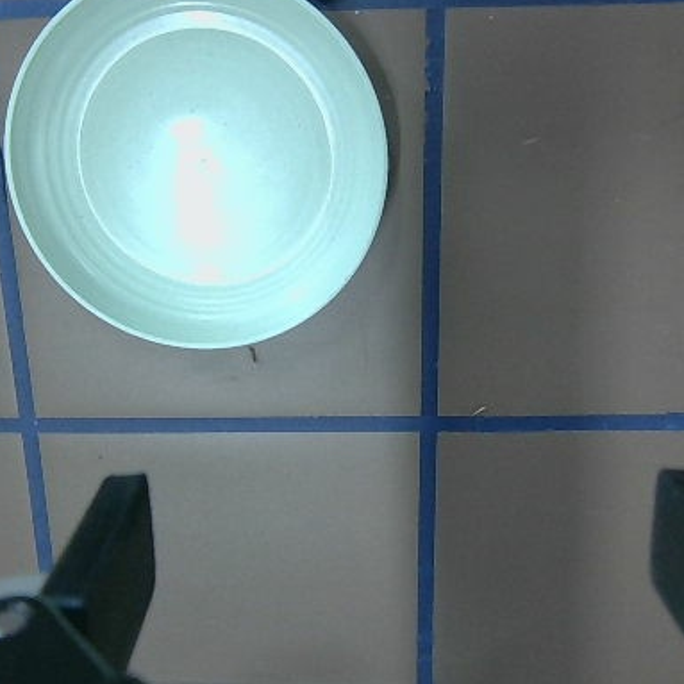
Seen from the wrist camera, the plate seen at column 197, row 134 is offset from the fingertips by 9.4 cm left.
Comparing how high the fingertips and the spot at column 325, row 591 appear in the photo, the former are higher.
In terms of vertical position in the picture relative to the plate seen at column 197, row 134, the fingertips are further down.
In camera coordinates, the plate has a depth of 44.0 cm.
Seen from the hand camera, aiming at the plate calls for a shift up.
